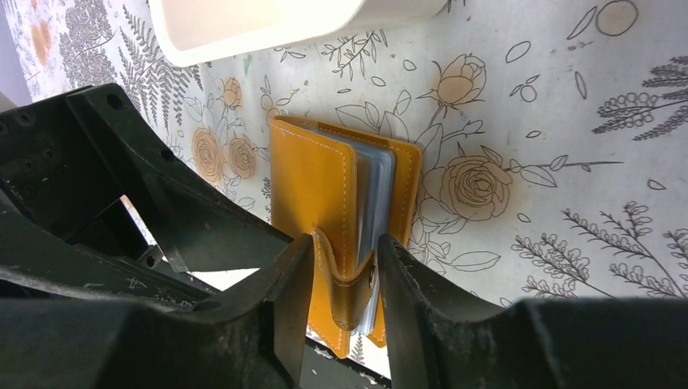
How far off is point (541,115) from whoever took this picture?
11.4 cm

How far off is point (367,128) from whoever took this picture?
15.8 cm

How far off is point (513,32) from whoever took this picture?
11.3 cm

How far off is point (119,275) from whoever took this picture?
11.6 cm

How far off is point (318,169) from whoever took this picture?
14.2 cm

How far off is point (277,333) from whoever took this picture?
8.0 cm

